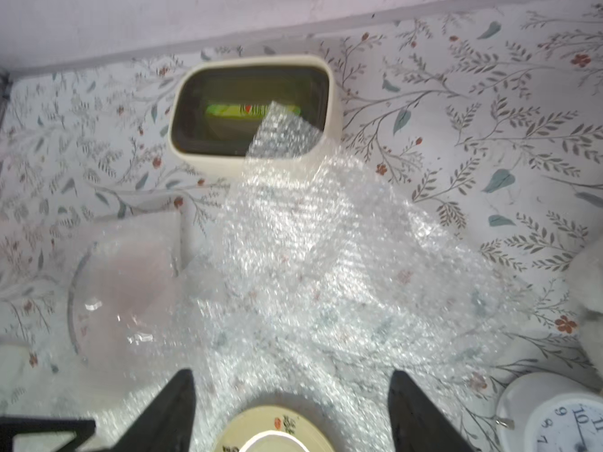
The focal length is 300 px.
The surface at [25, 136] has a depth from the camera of 54.2 centimetres.
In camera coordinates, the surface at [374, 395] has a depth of 31.2 centimetres.
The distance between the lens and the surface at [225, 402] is 35.1 centimetres.
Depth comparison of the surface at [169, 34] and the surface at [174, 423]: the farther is the surface at [169, 34].
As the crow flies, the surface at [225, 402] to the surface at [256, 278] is 13.5 centimetres.
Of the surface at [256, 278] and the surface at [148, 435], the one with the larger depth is the surface at [256, 278].
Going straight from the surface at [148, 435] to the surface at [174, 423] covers 1.3 centimetres.
